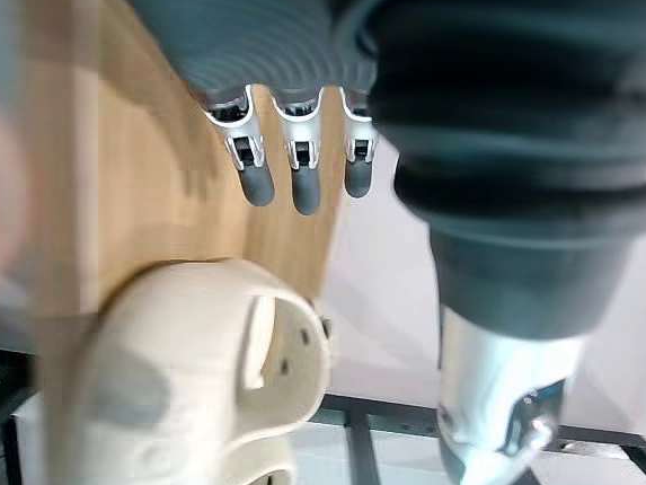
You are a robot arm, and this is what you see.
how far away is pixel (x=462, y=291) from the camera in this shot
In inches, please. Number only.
2.3
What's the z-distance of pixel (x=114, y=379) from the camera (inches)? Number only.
3.5
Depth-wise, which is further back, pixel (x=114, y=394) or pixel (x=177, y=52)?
pixel (x=114, y=394)
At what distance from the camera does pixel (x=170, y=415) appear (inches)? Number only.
3.7
